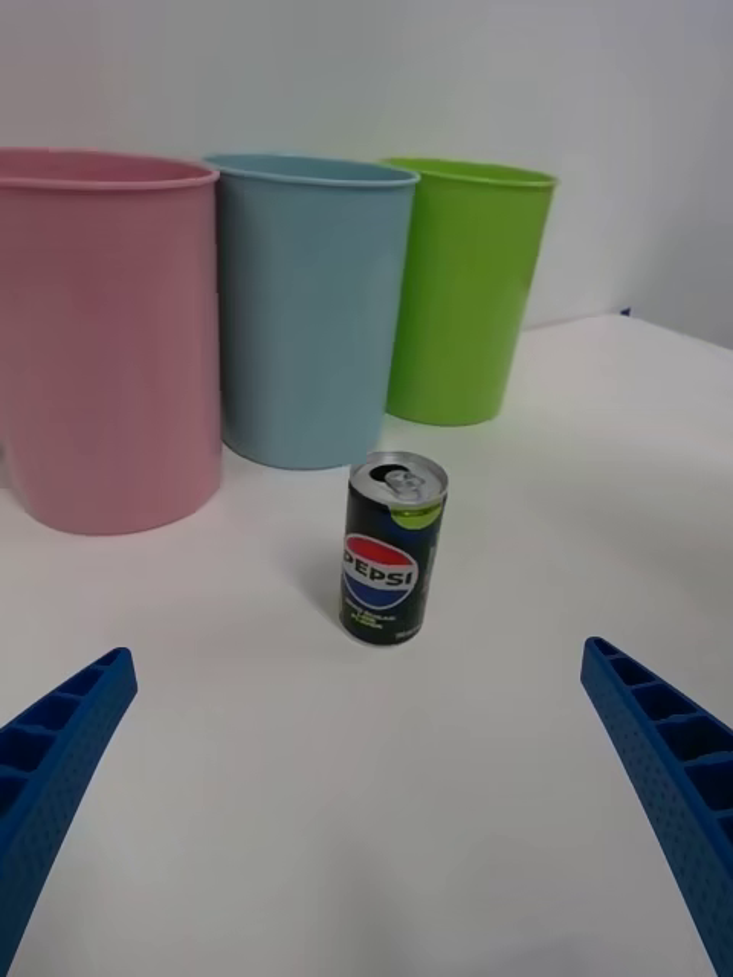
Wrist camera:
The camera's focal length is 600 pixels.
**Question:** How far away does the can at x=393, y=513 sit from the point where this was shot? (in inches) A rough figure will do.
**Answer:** 12 in

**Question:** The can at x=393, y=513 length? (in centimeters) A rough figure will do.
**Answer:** 11 cm

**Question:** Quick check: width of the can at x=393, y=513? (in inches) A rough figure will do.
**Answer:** 2 in

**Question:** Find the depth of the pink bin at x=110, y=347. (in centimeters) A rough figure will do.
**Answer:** 35 cm

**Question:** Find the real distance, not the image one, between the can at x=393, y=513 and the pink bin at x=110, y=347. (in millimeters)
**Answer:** 193 mm

